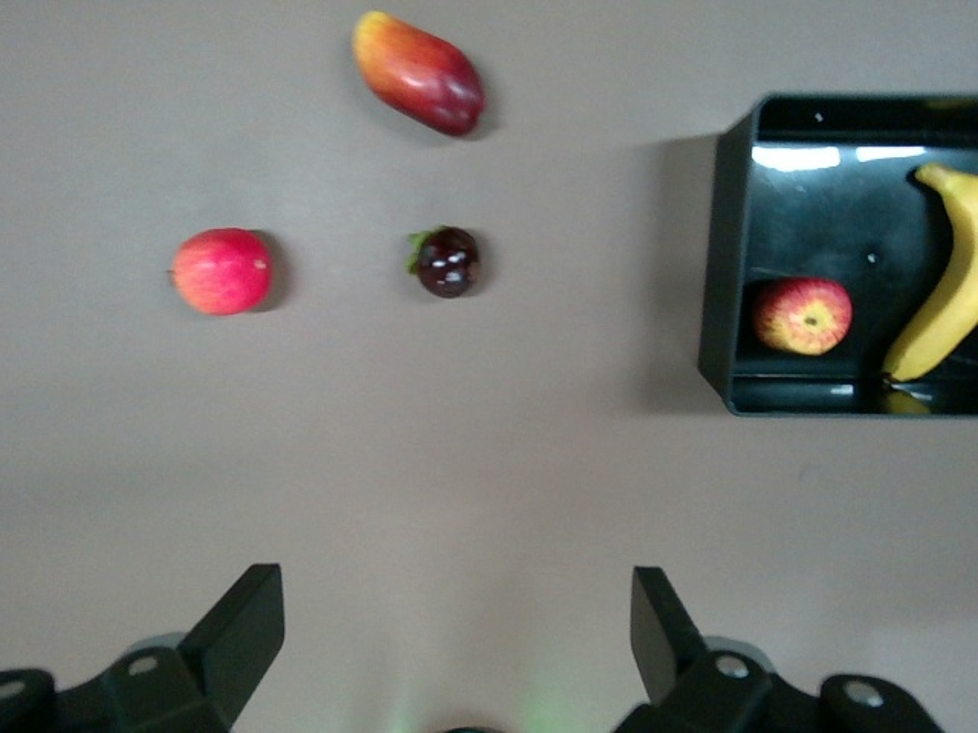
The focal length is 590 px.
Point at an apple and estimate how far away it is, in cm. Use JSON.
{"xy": [803, 316], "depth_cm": 48.9}
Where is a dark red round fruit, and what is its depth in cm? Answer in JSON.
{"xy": [446, 260], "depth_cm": 50.0}
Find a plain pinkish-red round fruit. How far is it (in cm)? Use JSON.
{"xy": [222, 271], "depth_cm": 49.3}
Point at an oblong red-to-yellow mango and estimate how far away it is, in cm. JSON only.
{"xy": [416, 72], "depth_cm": 46.0}
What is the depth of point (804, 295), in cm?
48.7
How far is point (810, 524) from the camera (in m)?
0.60
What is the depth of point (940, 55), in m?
0.50
